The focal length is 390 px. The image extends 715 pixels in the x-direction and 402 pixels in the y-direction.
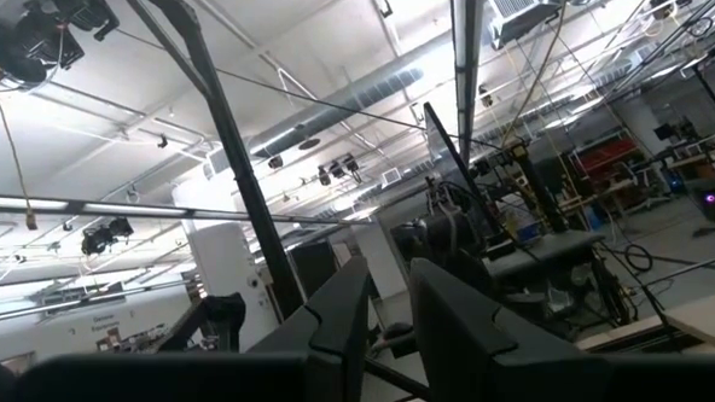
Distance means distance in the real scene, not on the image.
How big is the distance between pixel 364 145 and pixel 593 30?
255.2 centimetres

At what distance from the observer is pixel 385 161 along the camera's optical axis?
4.609 metres

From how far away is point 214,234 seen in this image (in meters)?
3.754

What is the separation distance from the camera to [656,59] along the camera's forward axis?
13.626 feet

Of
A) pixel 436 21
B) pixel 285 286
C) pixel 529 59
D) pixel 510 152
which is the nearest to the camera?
pixel 285 286

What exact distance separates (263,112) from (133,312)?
9.247 ft

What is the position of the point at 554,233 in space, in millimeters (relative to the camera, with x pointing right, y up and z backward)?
(709, -118, -1405)

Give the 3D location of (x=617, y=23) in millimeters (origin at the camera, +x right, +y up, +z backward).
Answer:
(2515, 1715, -3792)

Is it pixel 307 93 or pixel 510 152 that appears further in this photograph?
pixel 307 93

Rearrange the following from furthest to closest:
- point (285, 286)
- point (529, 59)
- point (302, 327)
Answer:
point (529, 59)
point (285, 286)
point (302, 327)

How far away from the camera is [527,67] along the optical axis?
4.018m

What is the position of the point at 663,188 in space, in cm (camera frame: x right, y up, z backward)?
(303.3, 11.8, -387.7)

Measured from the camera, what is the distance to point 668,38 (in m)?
4.036

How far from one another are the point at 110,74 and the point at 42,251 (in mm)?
2635

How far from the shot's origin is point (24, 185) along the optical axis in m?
2.997

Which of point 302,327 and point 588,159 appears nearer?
point 302,327

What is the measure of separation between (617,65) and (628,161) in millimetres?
1070

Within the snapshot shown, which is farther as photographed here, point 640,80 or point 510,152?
point 640,80

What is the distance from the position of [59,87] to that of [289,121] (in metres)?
1.615

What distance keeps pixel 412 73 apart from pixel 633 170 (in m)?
2.601

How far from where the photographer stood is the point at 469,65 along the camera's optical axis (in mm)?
2868

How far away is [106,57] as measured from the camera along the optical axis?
231.5cm

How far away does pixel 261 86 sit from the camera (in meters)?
3.004
